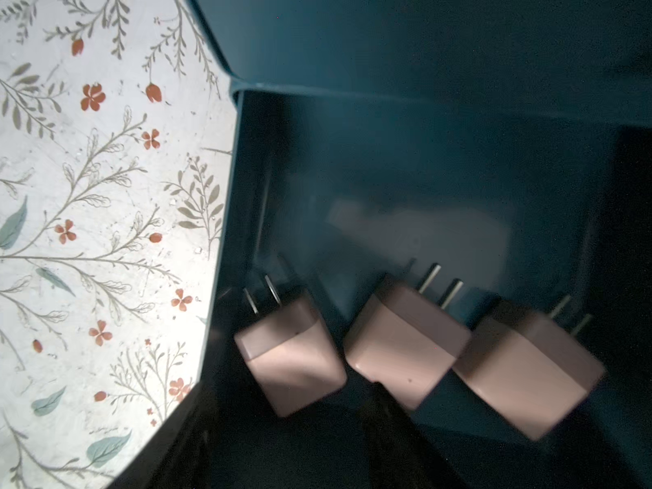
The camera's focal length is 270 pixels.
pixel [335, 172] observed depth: 15.4 centimeters
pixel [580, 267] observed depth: 16.3 centimeters
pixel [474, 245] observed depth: 15.9 centimeters
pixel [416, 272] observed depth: 15.7 centimeters
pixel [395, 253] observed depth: 15.6 centimeters
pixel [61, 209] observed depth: 14.6 centimeters
